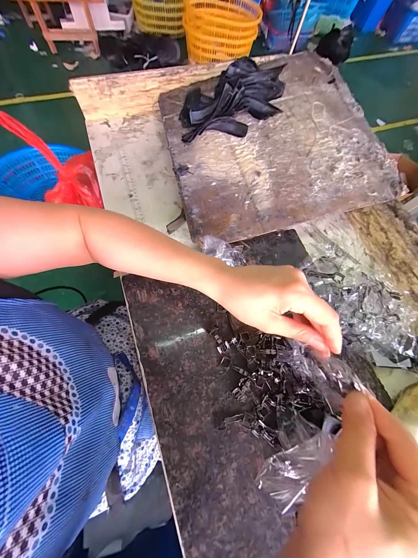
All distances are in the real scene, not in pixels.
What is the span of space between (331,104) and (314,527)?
2.242 feet

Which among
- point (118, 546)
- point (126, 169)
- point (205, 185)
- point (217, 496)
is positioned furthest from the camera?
point (118, 546)

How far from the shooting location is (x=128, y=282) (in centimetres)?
36.2

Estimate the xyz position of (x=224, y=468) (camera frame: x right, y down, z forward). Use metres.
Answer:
(0.021, 0.260, 0.285)

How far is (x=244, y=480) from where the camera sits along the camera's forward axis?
28.3 centimetres

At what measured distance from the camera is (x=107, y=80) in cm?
48.7

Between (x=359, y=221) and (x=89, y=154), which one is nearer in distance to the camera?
(x=359, y=221)

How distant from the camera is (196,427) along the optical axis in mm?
300

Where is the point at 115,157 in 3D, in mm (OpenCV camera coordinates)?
(-221, -288, 494)

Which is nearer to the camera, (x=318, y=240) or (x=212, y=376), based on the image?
(x=212, y=376)

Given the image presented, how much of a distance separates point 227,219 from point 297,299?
0.247 meters

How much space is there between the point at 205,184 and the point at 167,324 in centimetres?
27.9

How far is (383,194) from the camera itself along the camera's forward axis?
401 mm

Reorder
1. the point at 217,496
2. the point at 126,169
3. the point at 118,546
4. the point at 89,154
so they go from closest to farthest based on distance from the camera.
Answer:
the point at 217,496 < the point at 126,169 < the point at 118,546 < the point at 89,154

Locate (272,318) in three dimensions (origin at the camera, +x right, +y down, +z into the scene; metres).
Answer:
(0.063, 0.040, 0.206)

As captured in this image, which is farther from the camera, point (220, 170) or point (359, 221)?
point (359, 221)

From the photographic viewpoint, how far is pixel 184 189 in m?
0.414

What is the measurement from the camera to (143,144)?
0.523 m

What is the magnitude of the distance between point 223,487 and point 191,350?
181 mm

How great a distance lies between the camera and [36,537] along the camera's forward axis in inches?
6.34

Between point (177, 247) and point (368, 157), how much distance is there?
456 mm

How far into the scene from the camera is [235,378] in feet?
1.059

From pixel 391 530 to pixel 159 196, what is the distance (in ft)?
1.716
